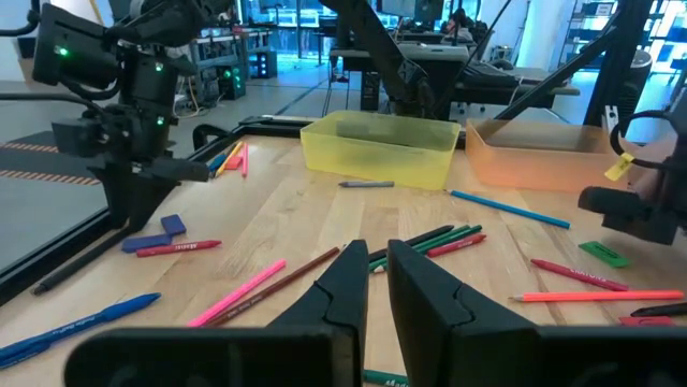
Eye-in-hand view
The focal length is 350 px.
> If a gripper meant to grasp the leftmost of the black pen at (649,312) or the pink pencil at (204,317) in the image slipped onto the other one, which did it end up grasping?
The black pen.
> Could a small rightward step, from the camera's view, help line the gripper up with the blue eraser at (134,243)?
No.
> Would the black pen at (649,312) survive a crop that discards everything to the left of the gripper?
Yes.
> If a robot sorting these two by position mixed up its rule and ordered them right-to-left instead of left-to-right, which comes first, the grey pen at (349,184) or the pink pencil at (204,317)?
The grey pen.
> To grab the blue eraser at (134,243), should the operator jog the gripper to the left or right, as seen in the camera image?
Left.
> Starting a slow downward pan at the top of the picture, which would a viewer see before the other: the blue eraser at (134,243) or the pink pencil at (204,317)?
The blue eraser.
